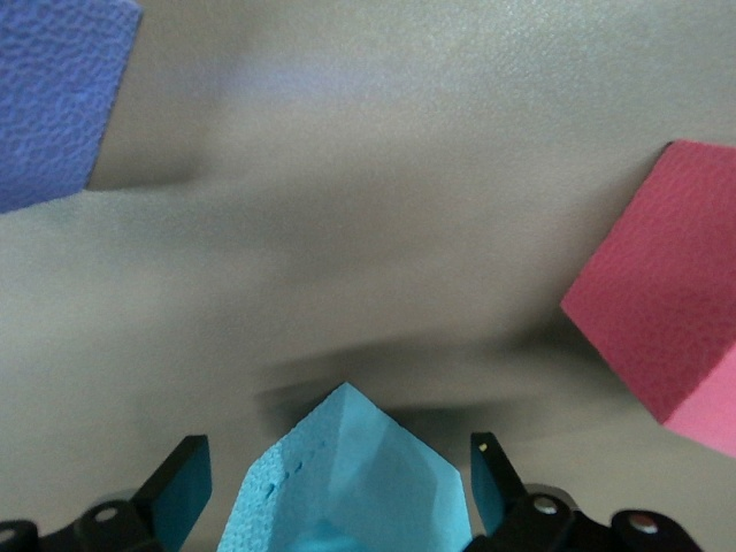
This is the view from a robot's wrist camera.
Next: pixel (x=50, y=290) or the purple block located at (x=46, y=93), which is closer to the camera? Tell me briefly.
Looks like the purple block located at (x=46, y=93).
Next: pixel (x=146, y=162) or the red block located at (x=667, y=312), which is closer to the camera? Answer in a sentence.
That would be the red block located at (x=667, y=312).
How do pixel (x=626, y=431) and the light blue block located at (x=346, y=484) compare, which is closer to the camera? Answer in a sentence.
That's the light blue block located at (x=346, y=484).
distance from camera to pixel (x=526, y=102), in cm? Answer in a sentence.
That's 12.3 cm.
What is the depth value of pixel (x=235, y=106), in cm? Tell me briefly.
Roughly 12.7 cm from the viewpoint.
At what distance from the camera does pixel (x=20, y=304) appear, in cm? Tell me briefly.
Somewhere near 15.3 cm.
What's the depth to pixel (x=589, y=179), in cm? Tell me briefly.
13.0 cm, roughly.
